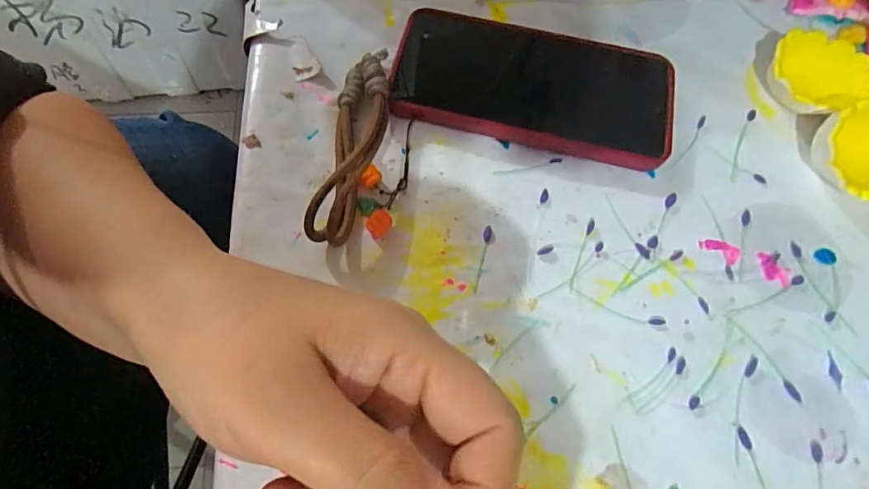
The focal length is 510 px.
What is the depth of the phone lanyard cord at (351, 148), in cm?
28.7
